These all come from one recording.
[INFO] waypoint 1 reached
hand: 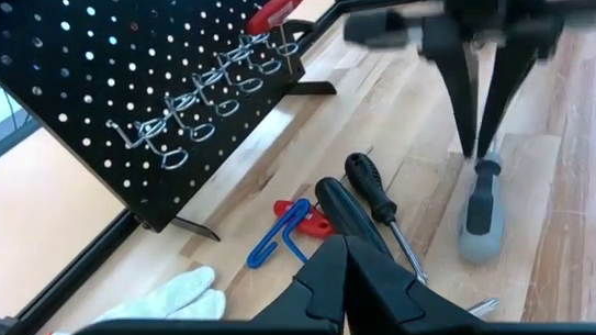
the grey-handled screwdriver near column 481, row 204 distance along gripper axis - 5.7 inches.
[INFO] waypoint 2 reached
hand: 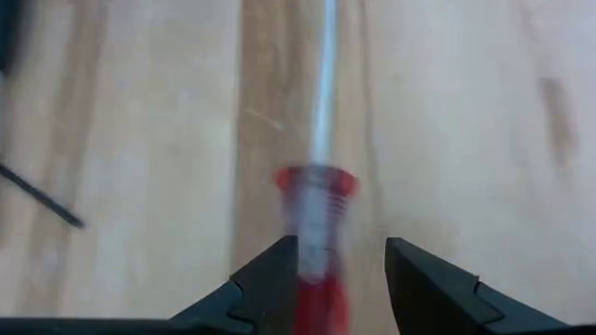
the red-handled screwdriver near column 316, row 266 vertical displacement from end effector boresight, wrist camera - 0.7 inches down.
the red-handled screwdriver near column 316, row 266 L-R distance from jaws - 0.3 inches to the left.
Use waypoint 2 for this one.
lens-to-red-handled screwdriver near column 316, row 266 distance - 5.4 inches.
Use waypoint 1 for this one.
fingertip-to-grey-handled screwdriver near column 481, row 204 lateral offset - 4.6 inches to the right.
